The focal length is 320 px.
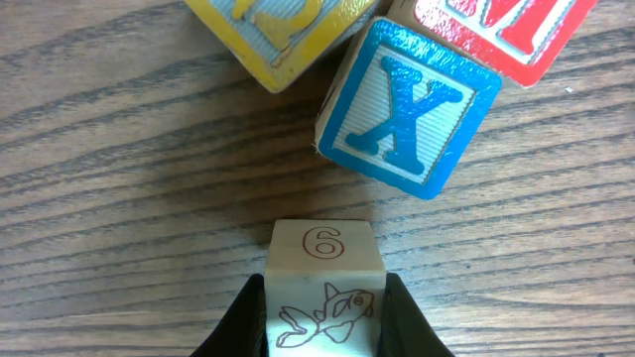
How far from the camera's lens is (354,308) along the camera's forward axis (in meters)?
0.083

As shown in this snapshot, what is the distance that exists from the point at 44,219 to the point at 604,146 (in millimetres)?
184

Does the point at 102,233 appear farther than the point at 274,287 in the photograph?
Yes

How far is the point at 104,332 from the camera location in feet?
0.401

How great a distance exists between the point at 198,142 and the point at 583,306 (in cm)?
15.0

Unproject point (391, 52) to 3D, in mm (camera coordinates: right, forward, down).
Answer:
(14, 62, -25)

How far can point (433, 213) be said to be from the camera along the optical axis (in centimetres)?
10.7

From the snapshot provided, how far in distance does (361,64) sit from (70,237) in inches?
4.42

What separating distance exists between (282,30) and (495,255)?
0.102m

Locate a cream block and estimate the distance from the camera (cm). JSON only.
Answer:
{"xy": [321, 260], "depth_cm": 8.5}

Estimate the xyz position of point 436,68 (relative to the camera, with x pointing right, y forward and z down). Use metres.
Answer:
(0.023, 0.063, -0.022)

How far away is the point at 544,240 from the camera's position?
0.362 feet

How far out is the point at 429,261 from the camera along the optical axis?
0.370 ft

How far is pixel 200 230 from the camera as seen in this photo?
108 mm

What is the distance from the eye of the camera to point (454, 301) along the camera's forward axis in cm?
11.8

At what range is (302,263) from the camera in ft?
0.276
